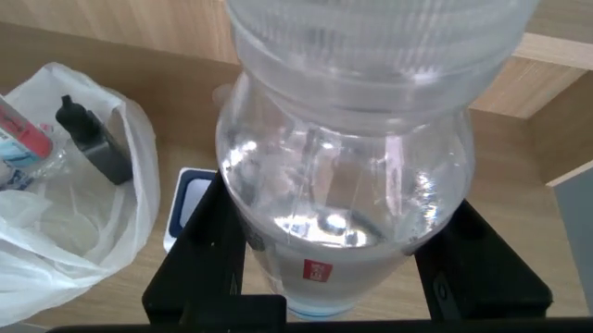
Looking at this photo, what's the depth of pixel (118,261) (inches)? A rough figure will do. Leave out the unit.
14
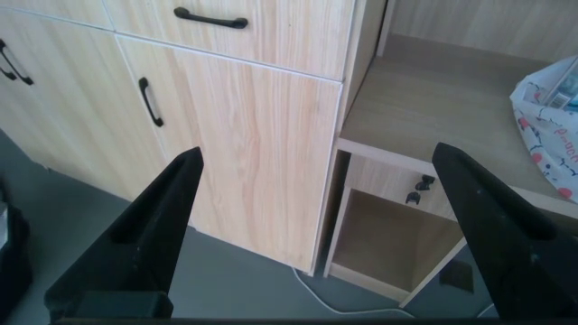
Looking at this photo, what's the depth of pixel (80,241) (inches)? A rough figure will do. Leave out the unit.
44
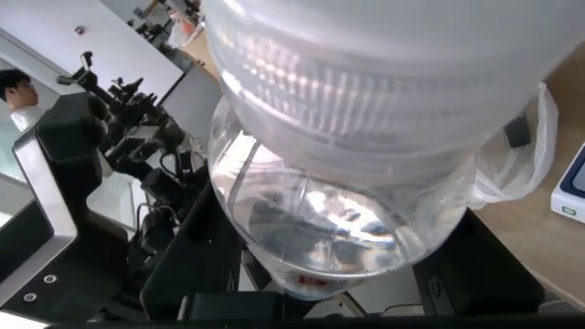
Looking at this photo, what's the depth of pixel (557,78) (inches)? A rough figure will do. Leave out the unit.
24
